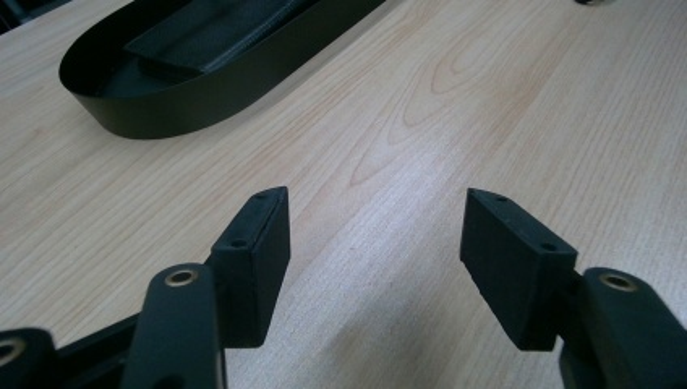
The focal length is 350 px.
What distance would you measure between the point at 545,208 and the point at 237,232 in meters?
0.122

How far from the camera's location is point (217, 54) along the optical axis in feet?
0.722

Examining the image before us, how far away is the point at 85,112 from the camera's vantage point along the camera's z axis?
246 millimetres

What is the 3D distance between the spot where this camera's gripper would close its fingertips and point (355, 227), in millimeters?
37

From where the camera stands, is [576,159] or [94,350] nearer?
[94,350]

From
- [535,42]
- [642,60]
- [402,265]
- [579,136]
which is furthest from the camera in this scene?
[535,42]

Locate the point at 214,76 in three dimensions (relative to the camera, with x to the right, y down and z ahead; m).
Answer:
(-0.071, -0.065, 0.193)

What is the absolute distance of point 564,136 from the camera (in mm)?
161

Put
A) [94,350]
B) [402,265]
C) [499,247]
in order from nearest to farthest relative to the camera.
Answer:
[94,350] < [499,247] < [402,265]

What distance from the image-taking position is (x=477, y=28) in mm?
228

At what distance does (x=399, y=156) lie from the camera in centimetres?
17.1

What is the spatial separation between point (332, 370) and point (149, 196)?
0.131 meters

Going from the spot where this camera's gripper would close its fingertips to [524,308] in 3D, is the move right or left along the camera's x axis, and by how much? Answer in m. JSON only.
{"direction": "right", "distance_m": 0.028}

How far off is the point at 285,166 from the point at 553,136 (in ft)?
0.422

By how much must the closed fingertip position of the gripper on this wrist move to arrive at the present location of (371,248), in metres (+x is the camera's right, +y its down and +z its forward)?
(0.002, 0.014, 0.029)

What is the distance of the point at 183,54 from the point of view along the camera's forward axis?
0.228 meters

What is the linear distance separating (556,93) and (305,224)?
0.144 m

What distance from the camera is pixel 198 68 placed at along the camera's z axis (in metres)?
0.213

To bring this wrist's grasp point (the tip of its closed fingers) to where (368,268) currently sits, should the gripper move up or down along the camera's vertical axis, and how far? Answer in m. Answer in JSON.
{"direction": "down", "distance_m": 0.021}

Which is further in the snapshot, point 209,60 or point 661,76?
point 209,60

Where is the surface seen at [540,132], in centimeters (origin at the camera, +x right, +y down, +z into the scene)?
(9.3, -3.0, 16.6)

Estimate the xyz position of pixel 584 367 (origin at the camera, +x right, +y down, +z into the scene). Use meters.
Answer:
(0.043, 0.031, 0.062)

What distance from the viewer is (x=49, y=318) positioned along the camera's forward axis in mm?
147

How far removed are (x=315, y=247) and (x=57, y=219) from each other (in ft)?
0.471

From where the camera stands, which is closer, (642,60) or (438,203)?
(438,203)

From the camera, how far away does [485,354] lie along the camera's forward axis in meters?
0.112

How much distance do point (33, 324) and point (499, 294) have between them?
18.2 cm
